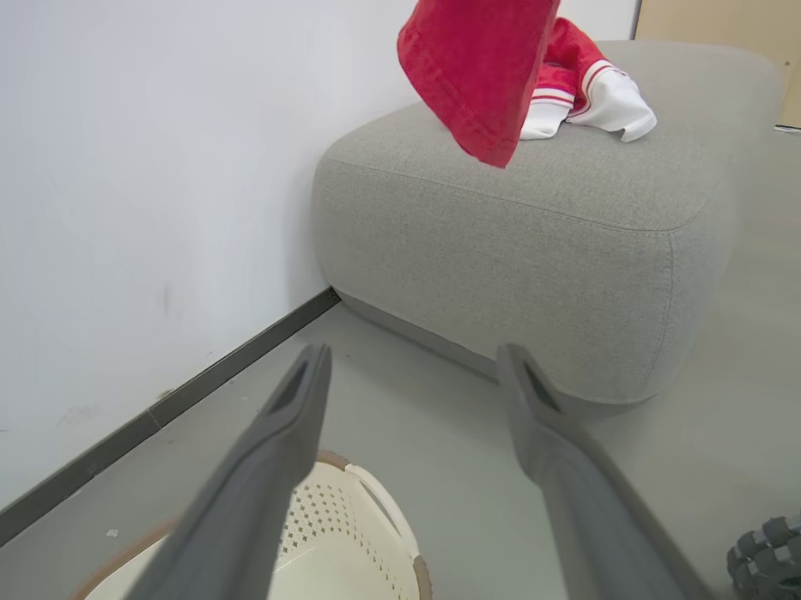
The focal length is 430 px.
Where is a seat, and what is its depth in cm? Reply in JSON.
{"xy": [526, 224], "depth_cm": 43.5}
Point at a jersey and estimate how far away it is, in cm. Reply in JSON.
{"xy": [586, 86], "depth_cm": 48.3}
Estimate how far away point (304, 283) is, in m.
0.756
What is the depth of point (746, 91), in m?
0.647
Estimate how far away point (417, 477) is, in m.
0.543
